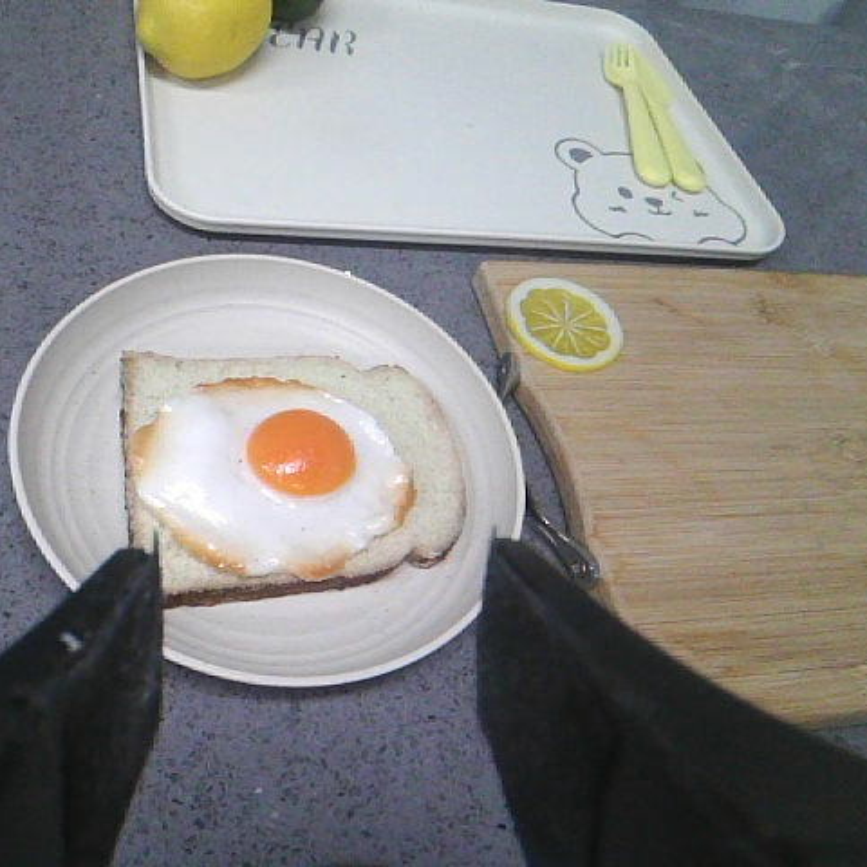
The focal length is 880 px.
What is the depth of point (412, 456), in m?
0.360
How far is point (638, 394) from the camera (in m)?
0.415
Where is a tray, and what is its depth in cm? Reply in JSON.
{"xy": [447, 121], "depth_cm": 55.1}
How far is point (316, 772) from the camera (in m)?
0.293
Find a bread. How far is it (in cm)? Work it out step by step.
Location: (385, 392)
Opposite edges: (125, 480), (459, 465)
Apparent size = √((459 - 125)² + (480 - 465)²) = 334 px
True size ≈ 13.4 cm
Distance from the camera = focal length × true size / apparent size = 880 × 13.4 / 334 = 35.3 cm
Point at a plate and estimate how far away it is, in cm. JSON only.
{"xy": [210, 306], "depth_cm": 39.9}
